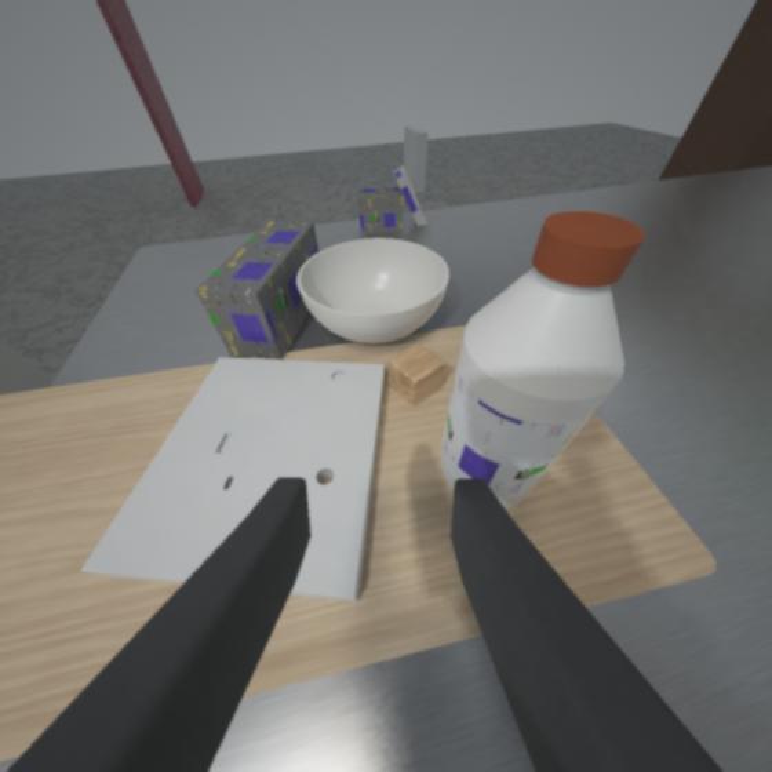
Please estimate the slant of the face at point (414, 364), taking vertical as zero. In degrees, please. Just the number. 90
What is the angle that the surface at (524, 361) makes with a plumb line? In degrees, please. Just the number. 32
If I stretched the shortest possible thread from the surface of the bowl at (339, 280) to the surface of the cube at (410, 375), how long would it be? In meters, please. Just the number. 0.017
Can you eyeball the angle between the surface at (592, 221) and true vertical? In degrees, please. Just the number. 90
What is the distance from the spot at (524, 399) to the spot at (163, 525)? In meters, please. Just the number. 0.215
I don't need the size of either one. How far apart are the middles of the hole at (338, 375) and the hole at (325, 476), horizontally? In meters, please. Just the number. 0.092
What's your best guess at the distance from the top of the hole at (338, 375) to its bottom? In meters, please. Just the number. 0.005
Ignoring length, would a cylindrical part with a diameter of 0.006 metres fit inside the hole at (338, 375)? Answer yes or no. Yes.
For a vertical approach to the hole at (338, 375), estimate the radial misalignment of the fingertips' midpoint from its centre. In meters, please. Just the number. 0.154
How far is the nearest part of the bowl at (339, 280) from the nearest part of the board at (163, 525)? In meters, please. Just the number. 0.022
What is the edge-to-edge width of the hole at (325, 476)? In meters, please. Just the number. 0.012
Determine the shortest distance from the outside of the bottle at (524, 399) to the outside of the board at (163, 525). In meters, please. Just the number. 0.047
